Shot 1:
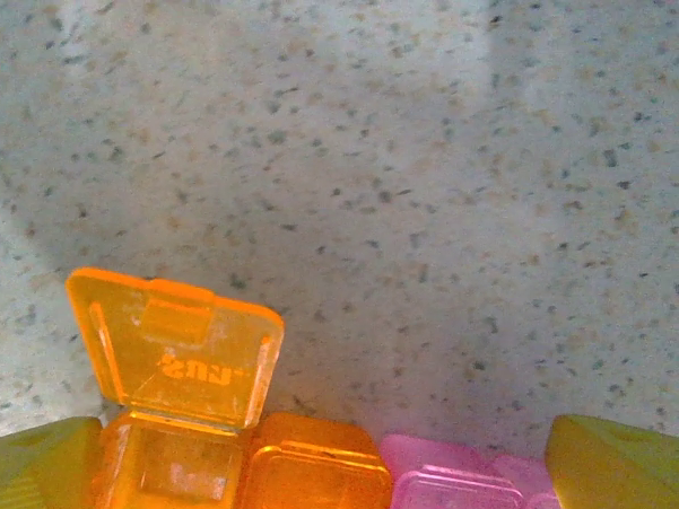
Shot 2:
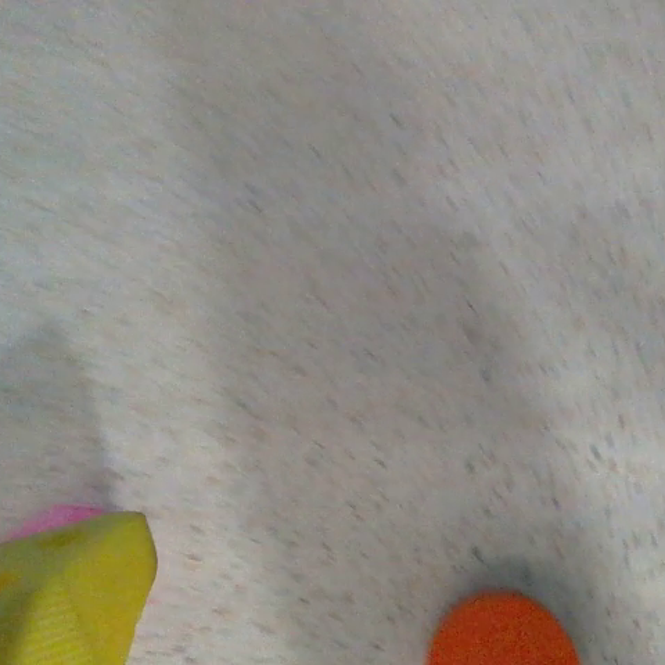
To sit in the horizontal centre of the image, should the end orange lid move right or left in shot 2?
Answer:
left
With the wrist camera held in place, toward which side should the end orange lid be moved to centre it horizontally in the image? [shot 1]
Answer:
right
